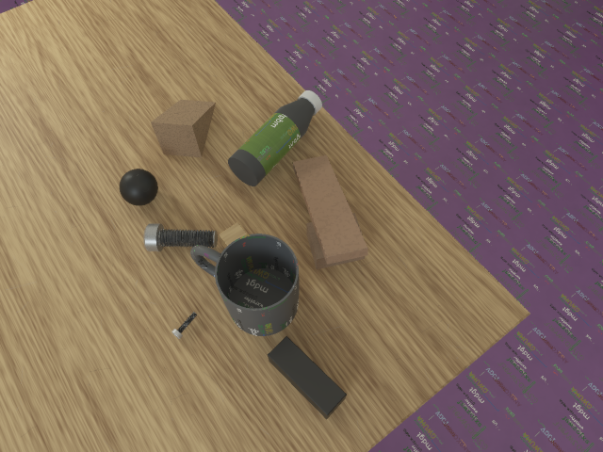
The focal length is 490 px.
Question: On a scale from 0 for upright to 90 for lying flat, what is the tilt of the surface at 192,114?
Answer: 57°

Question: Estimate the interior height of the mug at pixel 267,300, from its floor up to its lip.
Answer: 2.9 in

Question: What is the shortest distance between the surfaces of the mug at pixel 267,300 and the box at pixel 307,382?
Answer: 0.5 in

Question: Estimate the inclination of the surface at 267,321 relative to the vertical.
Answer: 1°

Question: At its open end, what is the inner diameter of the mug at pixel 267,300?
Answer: 2.9 in

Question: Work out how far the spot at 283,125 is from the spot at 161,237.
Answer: 7.5 in

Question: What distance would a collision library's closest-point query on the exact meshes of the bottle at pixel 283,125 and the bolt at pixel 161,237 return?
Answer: 3.0 in

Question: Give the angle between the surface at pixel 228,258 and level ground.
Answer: 90°

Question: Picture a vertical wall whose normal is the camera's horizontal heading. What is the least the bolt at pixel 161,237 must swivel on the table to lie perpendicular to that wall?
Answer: 87°

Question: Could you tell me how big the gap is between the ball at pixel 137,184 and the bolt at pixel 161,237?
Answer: 1.2 in

